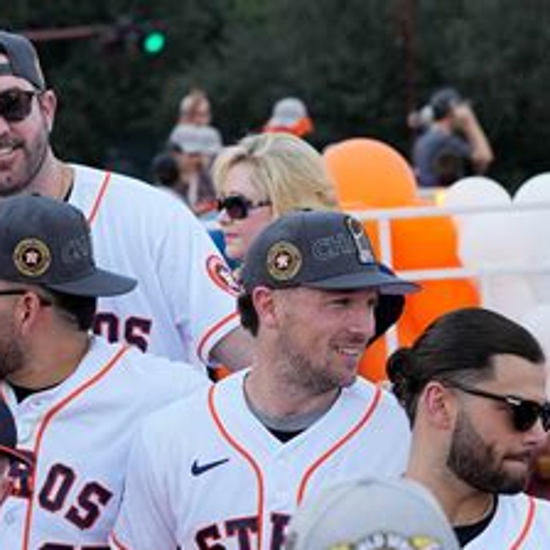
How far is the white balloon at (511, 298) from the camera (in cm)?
994.5
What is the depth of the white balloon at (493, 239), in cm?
1001.6
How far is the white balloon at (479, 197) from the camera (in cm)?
1105.5
